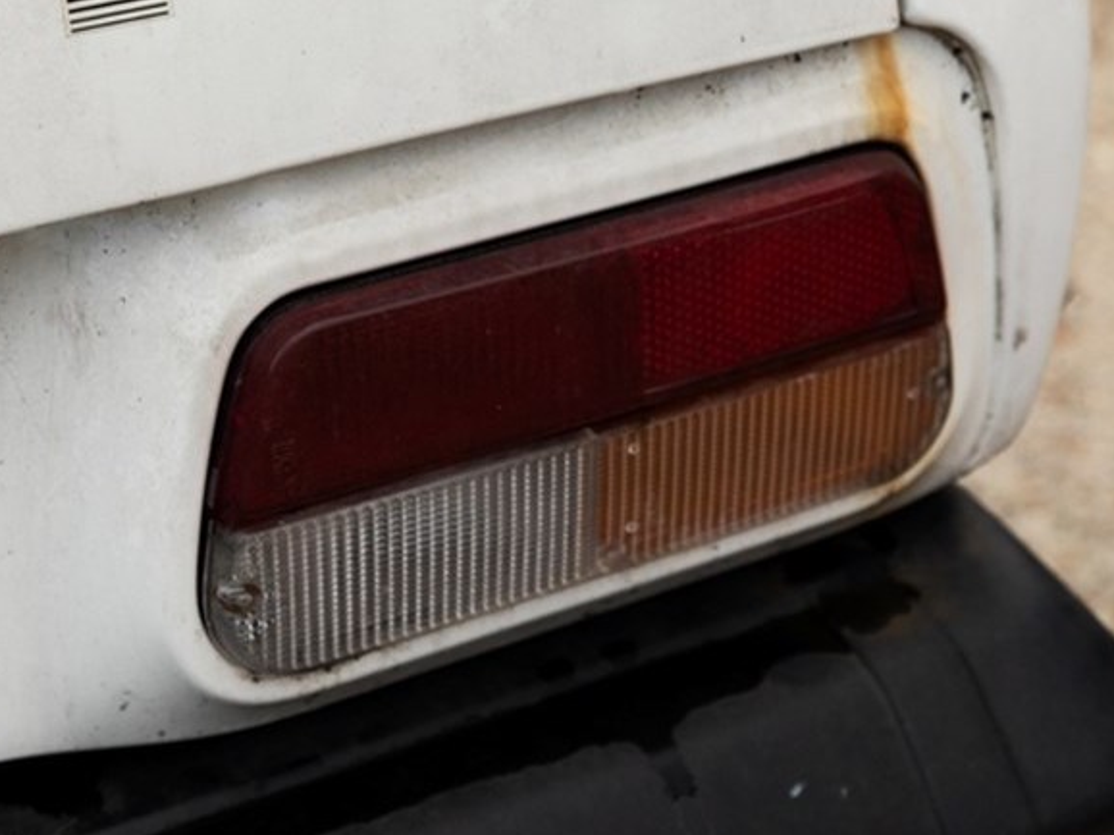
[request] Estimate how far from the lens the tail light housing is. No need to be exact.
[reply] Roughly 1.5 m.
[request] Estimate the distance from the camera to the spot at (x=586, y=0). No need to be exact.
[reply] 1.5 m.
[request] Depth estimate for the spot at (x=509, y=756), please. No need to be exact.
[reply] Looks like 1.6 m.
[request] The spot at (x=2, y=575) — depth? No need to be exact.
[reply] Around 1.5 m.
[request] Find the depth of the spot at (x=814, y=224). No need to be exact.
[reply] About 1.6 m from the camera.
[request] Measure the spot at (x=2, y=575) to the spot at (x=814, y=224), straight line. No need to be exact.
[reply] Somewhere around 0.4 m.
